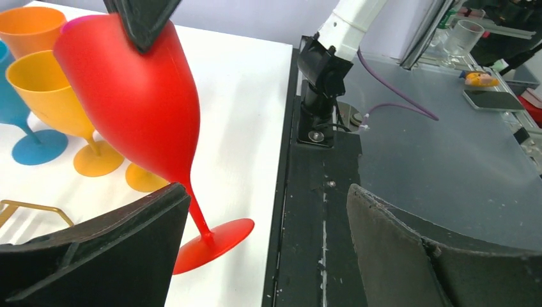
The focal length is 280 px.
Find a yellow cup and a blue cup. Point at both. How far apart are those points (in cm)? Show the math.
Yellow cup: pixel (34, 75), depth: about 33.6 cm
Blue cup: pixel (44, 144), depth: about 44.5 cm
Offset in the image plane: about 11.3 cm
Depth offset = 44.5 - 33.6 = 10.9 cm
Total distance = sqrt(offset in the image plane^2 + depth offset^2) = sqrt(11.3^2 + 10.9^2) = 15.7 cm
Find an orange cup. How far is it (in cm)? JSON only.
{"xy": [30, 23], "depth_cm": 40.3}
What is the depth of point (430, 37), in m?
0.695
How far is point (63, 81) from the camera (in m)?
0.362
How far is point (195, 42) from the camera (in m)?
0.698
